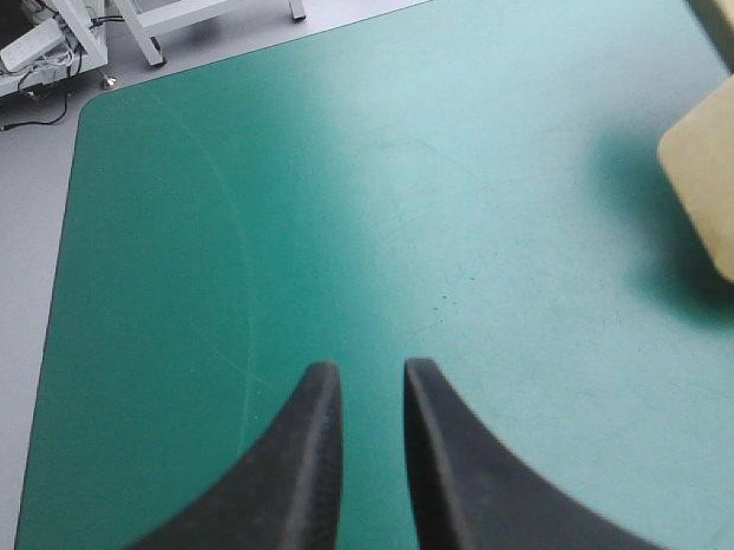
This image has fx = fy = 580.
* **point 377,19 camera distance (inches):** 29.6
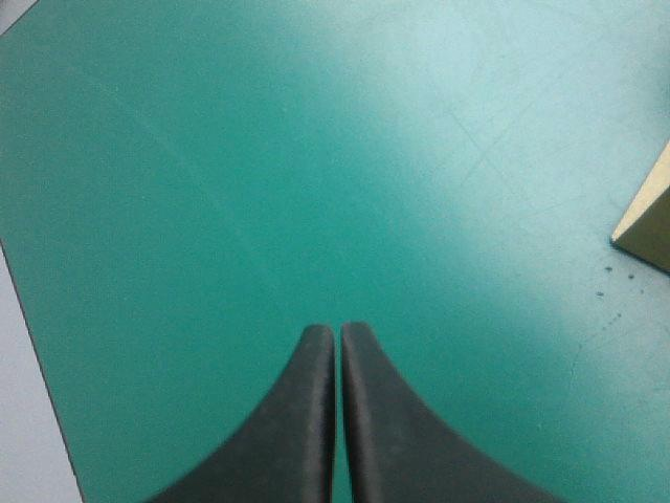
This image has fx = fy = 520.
* **point 542,85 camera distance (inches):** 11.6
